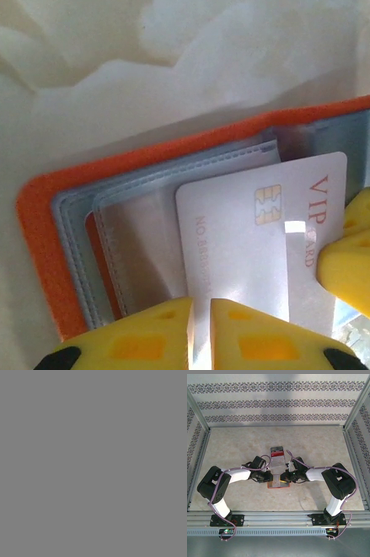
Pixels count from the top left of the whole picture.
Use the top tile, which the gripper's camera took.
The estimated depth of the card holder near (40, 233) from the camera is 7.6 cm.
Looking through the camera, the point at (168, 200) is about 8.5 cm away.
The distance from the camera to the point at (339, 62) comes out to 12.5 cm.
The distance between the lens and the point at (232, 51) is 9.6 cm.
